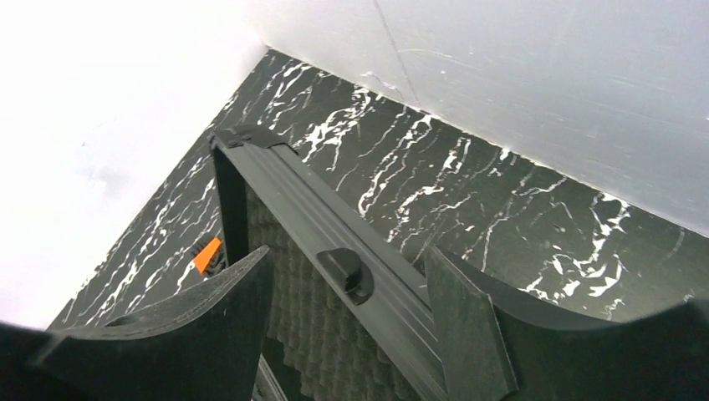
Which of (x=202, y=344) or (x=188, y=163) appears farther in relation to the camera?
(x=188, y=163)

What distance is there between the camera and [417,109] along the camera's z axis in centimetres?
44.6

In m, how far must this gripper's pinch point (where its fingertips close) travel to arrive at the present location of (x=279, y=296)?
0.18

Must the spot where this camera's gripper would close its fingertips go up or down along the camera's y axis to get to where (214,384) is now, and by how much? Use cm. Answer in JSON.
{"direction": "down", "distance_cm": 2.3}

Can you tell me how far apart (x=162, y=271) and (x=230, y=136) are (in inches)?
15.75

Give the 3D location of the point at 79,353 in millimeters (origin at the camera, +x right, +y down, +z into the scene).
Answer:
(-35, 19, 45)

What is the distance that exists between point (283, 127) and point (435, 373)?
0.48 metres

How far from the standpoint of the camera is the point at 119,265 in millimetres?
610

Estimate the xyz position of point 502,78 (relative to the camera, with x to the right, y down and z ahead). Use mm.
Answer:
(117, -99, 286)

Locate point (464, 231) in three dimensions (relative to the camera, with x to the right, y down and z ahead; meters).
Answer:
(0.108, 0.027, 0.359)

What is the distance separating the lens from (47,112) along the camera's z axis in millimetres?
527

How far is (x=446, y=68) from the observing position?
329 mm

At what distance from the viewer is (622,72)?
0.678 ft

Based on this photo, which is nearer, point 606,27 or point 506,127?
point 606,27

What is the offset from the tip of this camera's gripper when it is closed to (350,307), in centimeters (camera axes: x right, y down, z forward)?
(0.0, 2.4, 0.2)

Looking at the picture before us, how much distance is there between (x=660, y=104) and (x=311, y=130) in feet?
1.31

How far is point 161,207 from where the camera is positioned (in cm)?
61.9

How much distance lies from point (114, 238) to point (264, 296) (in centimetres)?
66.0

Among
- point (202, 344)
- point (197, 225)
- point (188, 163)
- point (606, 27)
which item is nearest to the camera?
point (202, 344)

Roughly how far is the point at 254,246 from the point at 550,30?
0.885 ft

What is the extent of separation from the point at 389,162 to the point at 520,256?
0.598 ft

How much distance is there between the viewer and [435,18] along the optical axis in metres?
0.28

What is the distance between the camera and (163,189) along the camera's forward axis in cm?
63.9

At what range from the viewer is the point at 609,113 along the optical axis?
23.9 centimetres

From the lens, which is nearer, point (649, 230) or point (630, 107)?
point (630, 107)

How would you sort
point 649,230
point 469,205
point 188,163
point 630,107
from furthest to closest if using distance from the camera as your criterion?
point 188,163
point 469,205
point 649,230
point 630,107

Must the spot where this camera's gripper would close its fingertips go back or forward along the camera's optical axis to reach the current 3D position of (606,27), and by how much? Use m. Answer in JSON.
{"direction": "forward", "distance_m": 0.042}
